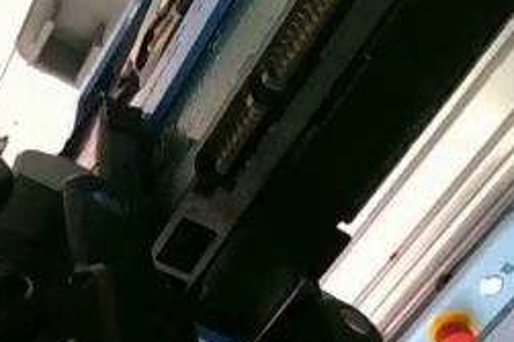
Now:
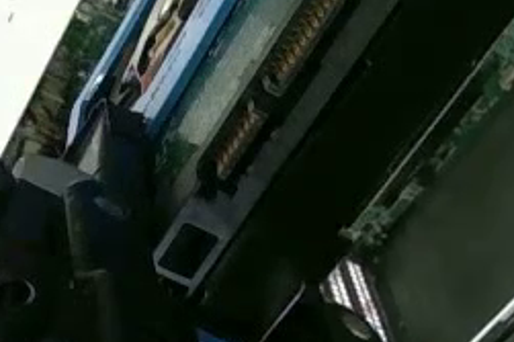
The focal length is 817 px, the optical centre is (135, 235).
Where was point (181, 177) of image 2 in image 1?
moved
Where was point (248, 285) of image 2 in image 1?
moved
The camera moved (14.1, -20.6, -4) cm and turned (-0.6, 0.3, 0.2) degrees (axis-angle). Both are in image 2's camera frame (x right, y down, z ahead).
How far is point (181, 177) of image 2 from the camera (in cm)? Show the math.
In image 1: it moved, so can't triangulate
Estimated depth ≈ 12.9 cm
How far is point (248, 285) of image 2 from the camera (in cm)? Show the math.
In image 1: it moved, so can't triangulate
Estimated depth ≈ 12.7 cm
